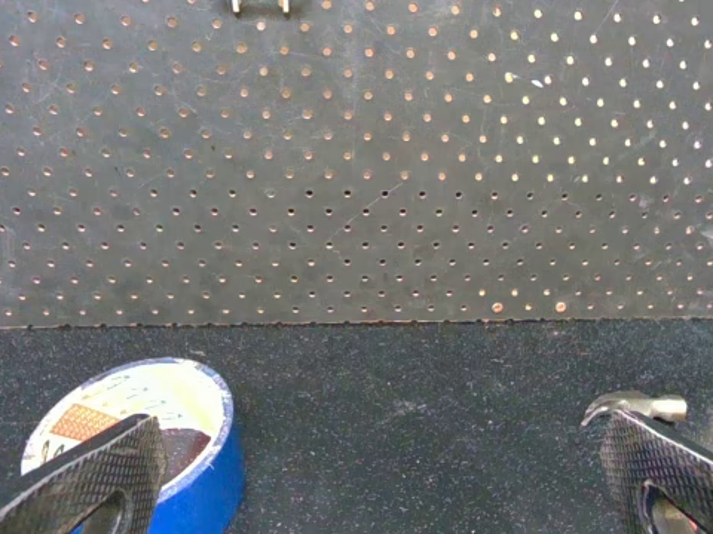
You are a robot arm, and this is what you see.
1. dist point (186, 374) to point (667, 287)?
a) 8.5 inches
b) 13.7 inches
b
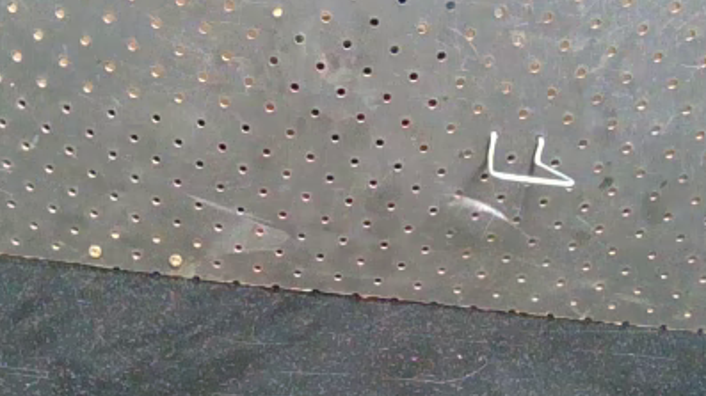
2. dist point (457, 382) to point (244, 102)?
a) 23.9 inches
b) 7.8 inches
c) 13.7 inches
b
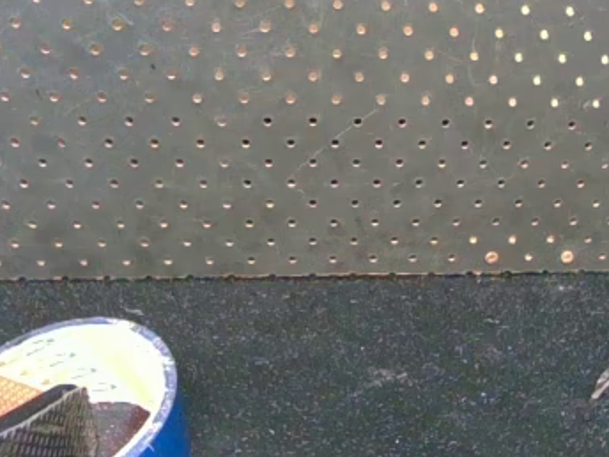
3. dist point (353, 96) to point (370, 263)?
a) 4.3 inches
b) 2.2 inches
a
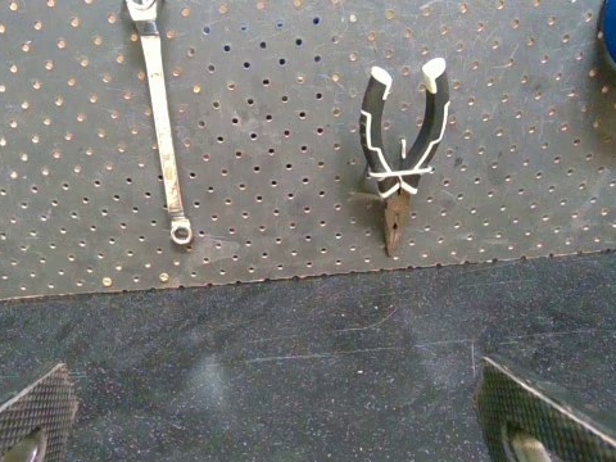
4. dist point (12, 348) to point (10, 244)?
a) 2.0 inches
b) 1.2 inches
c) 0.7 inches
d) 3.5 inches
d
